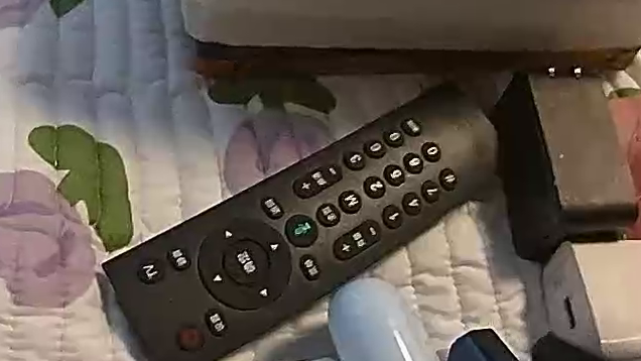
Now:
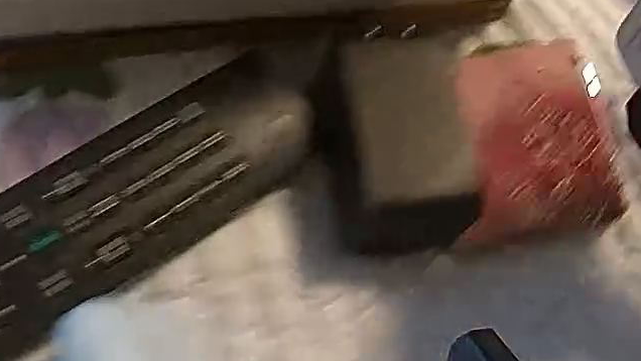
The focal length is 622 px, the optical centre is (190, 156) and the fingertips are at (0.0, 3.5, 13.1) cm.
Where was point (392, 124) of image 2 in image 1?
[567, 149]
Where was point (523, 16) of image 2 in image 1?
out of view
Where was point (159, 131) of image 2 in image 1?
[390, 140]
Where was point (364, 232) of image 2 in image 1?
[545, 238]
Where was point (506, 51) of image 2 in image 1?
[637, 95]
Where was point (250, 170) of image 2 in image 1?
[459, 180]
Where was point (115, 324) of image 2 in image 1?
[388, 303]
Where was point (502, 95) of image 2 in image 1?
[639, 131]
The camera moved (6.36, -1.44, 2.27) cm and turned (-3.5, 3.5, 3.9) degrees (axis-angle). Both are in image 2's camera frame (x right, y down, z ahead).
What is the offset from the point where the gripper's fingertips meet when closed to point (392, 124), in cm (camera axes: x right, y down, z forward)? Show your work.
Same point in image 1: (567, 149)
Lens distortion: too large to triangulate
Depth by eye ≈ 17.7 cm
Right of the camera ≈ 6.0 cm
Down from the camera ≈ -0.9 cm
From the fingertips = (right, down, depth) - fingertips = (6.0, -0.9, 17.7) - (0.0, 3.5, 13.1) = (6.0, -4.4, 4.6) cm
Between the fingers? no
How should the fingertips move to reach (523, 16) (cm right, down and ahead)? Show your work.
Same point in image 1: out of view, so can't triangulate
Depth by eye ≈ 22.5 cm
Right of the camera ≈ 13.7 cm
Down from the camera ≈ -5.7 cm
From the fingertips = (right, down, depth) - fingertips = (13.7, -5.7, 22.5) - (0.0, 3.5, 13.1) = (13.7, -9.2, 9.4) cm
Between the fingers? no
